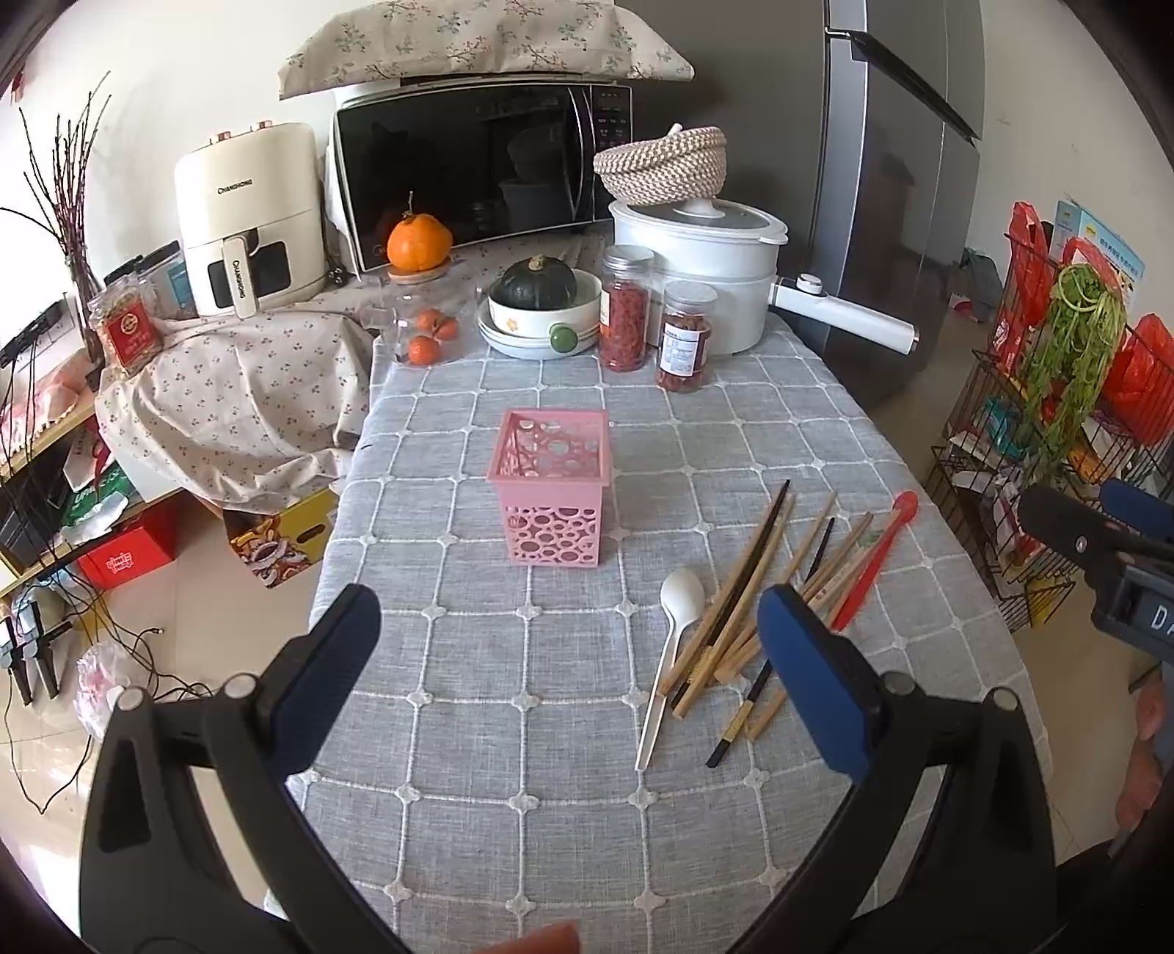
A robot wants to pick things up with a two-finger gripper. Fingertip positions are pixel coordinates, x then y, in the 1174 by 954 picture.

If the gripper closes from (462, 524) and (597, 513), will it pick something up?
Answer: No

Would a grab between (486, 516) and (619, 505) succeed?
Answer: Yes

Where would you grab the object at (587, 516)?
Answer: [[486, 503], [619, 503]]

